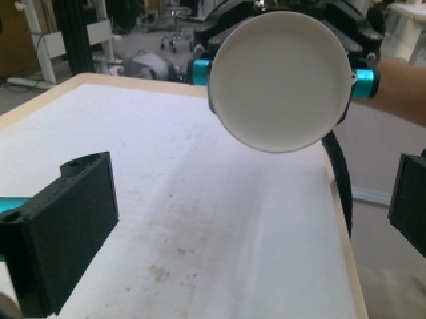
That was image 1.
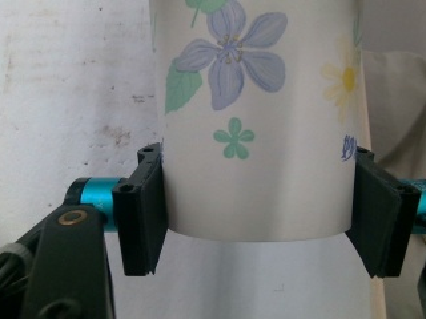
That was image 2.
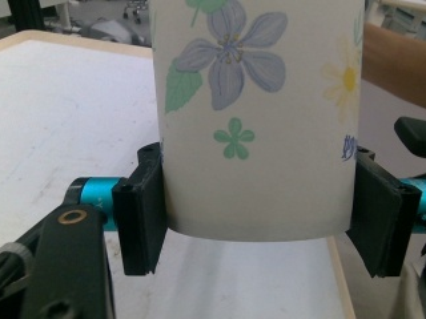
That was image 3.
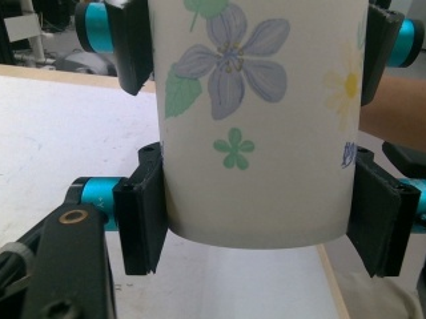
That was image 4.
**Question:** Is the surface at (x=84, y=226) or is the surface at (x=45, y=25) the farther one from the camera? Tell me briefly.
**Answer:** the surface at (x=45, y=25)

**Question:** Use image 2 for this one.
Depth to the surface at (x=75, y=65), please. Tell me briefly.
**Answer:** 22.1 centimeters or so.

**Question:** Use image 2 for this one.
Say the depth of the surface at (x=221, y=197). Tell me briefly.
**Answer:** It's roughly 6.1 centimeters from the lens.

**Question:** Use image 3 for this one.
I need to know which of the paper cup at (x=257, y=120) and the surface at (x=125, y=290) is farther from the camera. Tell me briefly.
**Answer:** The surface at (x=125, y=290), I'd say.

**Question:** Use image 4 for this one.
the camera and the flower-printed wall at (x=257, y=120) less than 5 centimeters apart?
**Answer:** no

